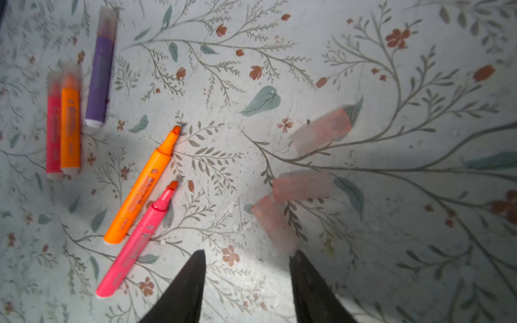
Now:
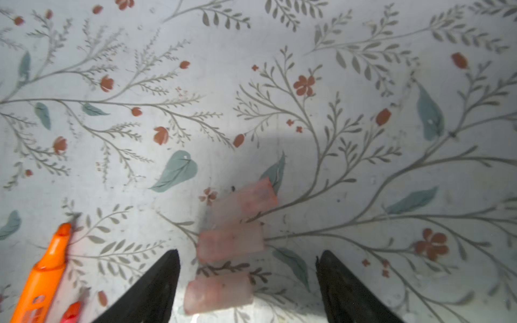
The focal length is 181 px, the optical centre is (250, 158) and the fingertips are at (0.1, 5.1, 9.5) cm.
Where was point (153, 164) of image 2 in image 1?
[245, 94]
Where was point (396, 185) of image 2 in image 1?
[483, 142]
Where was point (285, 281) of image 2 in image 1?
[341, 206]
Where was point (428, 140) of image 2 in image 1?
out of view
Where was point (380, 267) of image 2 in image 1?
[445, 216]
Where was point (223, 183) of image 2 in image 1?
[300, 116]
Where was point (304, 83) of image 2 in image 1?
[397, 36]
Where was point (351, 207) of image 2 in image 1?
[424, 155]
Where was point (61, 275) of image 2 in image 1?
[168, 162]
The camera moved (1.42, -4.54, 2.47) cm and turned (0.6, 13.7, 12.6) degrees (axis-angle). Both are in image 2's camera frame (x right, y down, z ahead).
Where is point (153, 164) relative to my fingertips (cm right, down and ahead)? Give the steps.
In image 1: (245, 94)
Lens distortion: small, but non-square pixels can throw off triangulation
Depth by eye ≈ 11.8 cm
Right of the camera = (x - centre x) · depth / focal length = (153 - 250) · 11.8 / 181 = -6.3 cm
Down from the camera = (y - centre y) · depth / focal length = (164 - 158) · 11.8 / 181 = 0.4 cm
Offset = (right, down, depth) - fingertips = (-6.3, 0.4, 11.8) - (0.1, 5.1, 9.5) = (-6.4, -4.7, 2.3) cm
Between the fingers? no
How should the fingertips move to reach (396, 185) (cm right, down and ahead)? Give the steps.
In image 1: (483, 142)
Lens distortion: small
With the camera's turn undone = (483, 142) rotated by (-0.6, -13.7, -12.6) degrees = (387, 112)
Parallax in y = 112 - 185 = -73 px
Pixels from centre = 112 - 158 = -46 px
Depth = (focal length · move down - pixels from centre · move ahead) / parallax = (181 · (-4.54) - (-46) · 2.47) / (-73) = (-821.74 - (-113.62)) / (-73) = -708.12 / (-73) = 9.7 cm
Right of the camera = (x - centre x) · depth / focal length = (396 - 250) · 9.7 / 181 = 7.8 cm
Down from the camera = (y - centre y) · depth / focal length = (185 - 158) · 9.7 / 181 = 1.4 cm
Offset = (right, down, depth) - fingertips = (7.8, 1.4, 9.7) - (0.1, 5.1, 9.5) = (7.7, -3.7, 0.2) cm
Between the fingers? no
